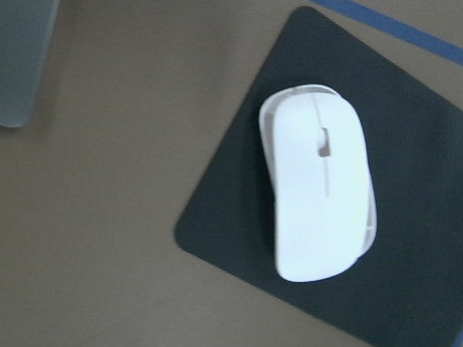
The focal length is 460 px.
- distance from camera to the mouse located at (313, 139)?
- 265 mm.
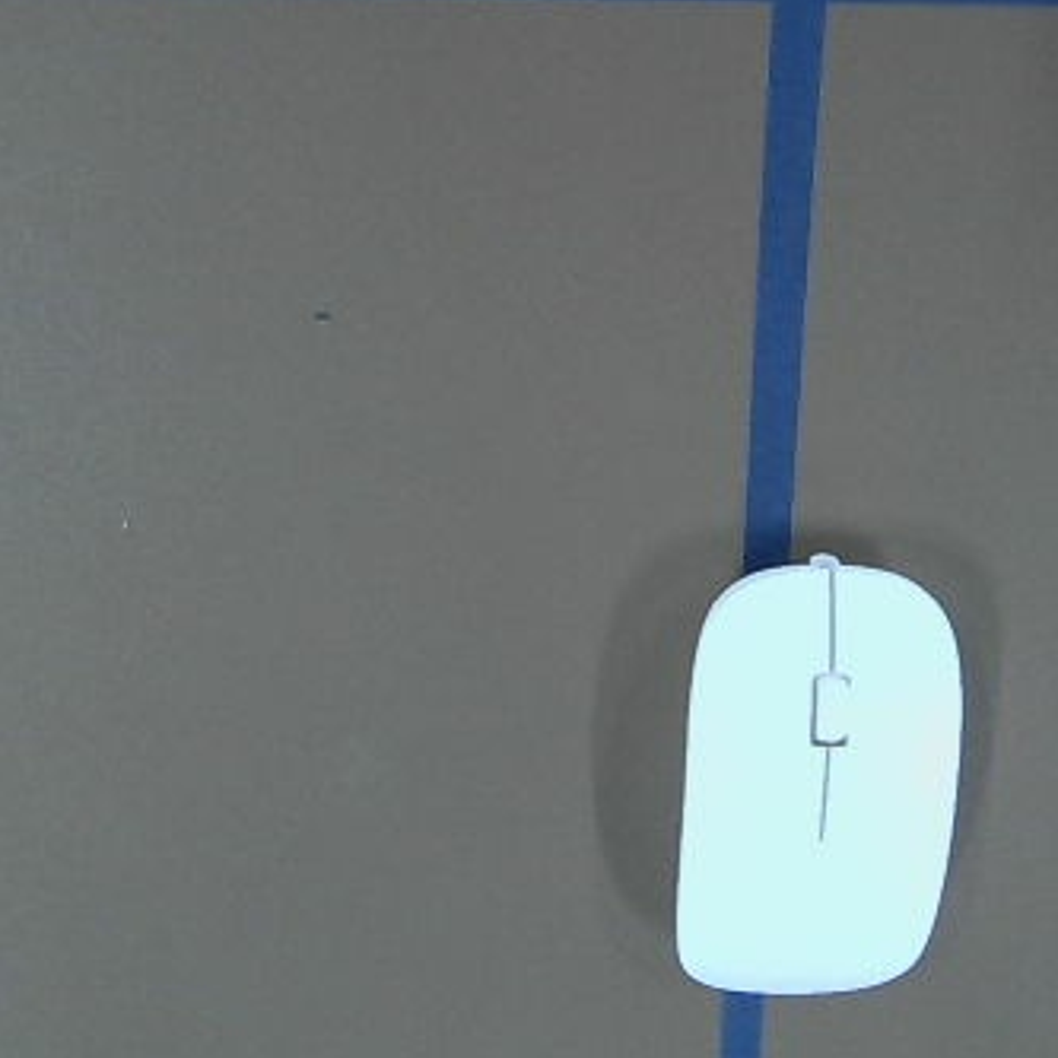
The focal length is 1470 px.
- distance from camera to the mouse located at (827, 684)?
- 301 mm.
